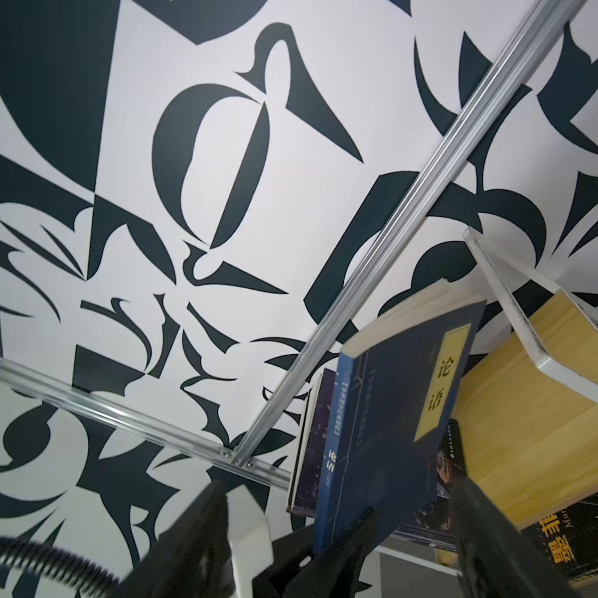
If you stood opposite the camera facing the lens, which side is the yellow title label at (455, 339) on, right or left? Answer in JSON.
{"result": "left"}
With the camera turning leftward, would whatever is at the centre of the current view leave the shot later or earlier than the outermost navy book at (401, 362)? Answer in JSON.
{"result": "later"}
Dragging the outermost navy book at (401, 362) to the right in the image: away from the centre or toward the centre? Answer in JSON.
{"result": "away from the centre"}
